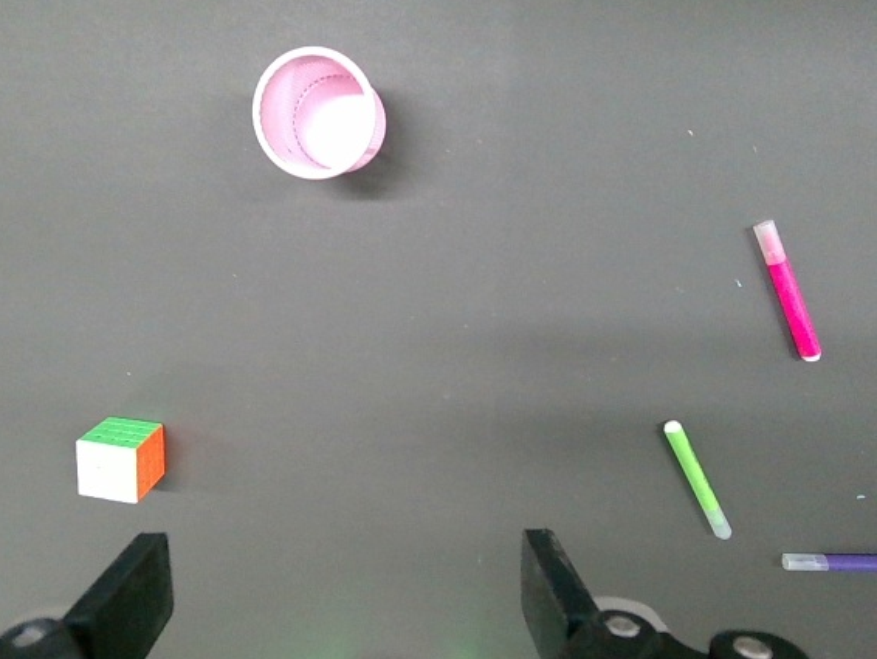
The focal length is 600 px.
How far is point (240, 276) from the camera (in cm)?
56.9
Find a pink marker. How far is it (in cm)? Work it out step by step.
Pixel: (781, 273)
Endpoints: (763, 222), (813, 359)
Size in pixels = √((813 - 763)² + (359 - 222)²) = 146 px
True size ≈ 13.0 cm
Distance from the camera = focal length × true size / size in pixels = 600 × 13.0 / 146 = 53.4 cm
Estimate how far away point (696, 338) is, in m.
0.54
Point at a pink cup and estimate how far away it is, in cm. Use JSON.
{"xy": [316, 107], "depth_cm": 49.1}
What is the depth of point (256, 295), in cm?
57.2
